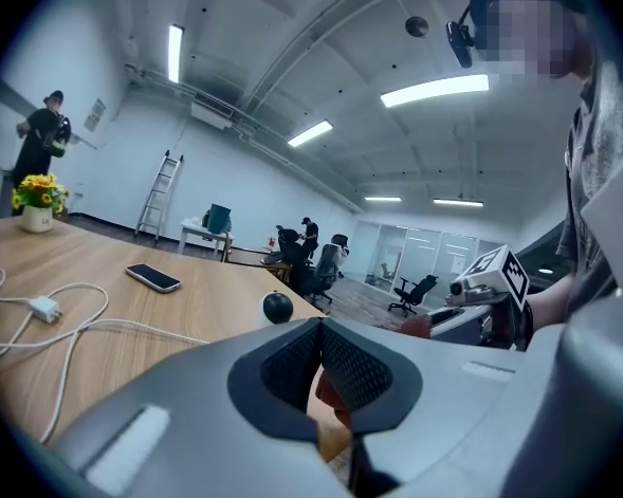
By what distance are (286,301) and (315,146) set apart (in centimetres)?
476.9

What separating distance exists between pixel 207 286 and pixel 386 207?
6031mm

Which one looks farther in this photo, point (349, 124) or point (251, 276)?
point (349, 124)

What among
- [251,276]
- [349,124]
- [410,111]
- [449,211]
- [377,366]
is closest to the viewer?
[377,366]

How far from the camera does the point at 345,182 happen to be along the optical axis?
4.877m

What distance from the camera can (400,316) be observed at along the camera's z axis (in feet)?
9.425

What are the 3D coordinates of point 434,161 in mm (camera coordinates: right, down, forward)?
(2972, -2119, 2952)

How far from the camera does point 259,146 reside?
320.7 cm

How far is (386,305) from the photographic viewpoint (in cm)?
351.6

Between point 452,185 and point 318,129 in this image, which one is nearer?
point 318,129

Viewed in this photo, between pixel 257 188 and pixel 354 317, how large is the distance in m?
3.608

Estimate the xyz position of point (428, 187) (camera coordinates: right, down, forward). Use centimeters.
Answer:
(359.4, -186.3, 400.0)

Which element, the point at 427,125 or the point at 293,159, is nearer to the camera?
the point at 427,125

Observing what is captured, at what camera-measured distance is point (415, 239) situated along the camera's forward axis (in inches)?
176.99

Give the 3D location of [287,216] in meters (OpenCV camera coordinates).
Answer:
(-0.699, -0.935, 4.475)

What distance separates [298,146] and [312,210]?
1.973 m

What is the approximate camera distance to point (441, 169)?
309.0 cm

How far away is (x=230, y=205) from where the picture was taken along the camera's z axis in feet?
11.469

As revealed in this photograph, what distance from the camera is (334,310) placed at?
8.060ft

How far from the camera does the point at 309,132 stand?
95.20 inches

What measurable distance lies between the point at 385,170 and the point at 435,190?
171.3 centimetres

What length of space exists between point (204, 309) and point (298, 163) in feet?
14.786

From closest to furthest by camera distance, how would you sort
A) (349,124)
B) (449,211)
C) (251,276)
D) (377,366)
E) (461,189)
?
(377,366) → (251,276) → (349,124) → (461,189) → (449,211)
